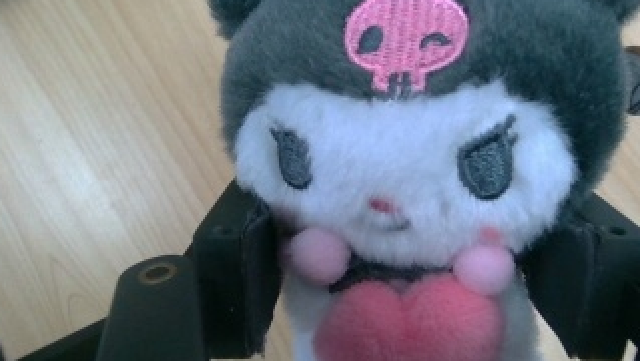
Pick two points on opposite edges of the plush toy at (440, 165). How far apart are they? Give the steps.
Actual size ≈ 6.5 cm
Edge pixels: (238, 165), (605, 165)
Size in pixels = 605 − 238 = 367 px
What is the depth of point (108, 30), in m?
0.308
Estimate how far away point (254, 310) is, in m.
0.077
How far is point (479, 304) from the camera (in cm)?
7.7
